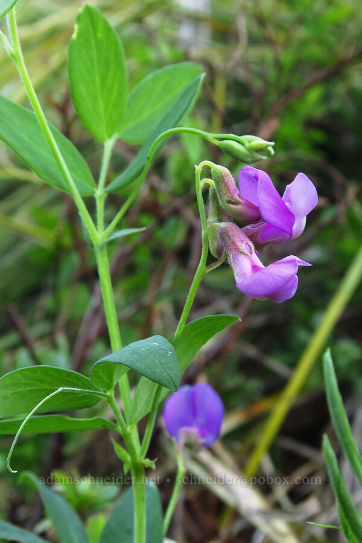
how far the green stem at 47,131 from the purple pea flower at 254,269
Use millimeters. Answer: About 52 mm apart.
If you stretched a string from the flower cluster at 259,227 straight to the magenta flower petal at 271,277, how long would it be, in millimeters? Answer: Roughly 18 mm.
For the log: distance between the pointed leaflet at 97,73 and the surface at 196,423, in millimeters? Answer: 92 mm or so.
